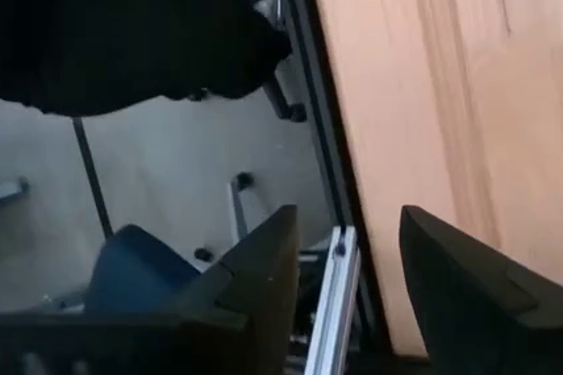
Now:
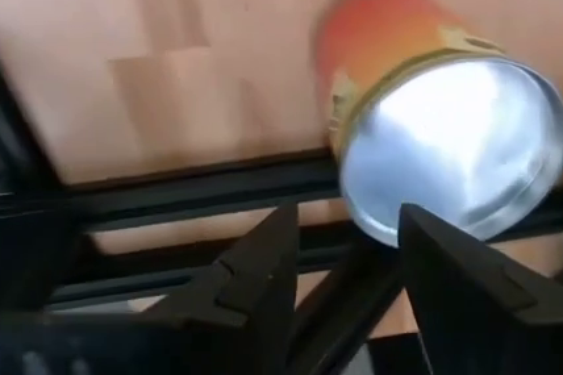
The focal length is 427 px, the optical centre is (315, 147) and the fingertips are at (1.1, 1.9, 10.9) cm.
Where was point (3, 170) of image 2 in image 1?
[361, 332]
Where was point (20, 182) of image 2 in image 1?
[367, 341]
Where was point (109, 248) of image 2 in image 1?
out of view
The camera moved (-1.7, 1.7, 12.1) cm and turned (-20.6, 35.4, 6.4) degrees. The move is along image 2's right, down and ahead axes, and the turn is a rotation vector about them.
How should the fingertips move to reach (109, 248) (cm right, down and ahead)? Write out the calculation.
In image 1: out of view, so can't triangulate
Depth ≈ 22.6 cm
Right of the camera = (x − centre x) × depth / focal length = (109 − 315) × 22.6 / 427 = -10.9 cm
Down from the camera = (y − centre y) × depth / focal length = (248 − 147) × 22.6 / 427 = 5.3 cm
From the fingertips = (right, down, depth) − fingertips = (-10.9, 5.3, 22.6) − (1.1, 1.9, 10.9) = (-12.0, 3.4, 11.7) cm
Between the fingers? no
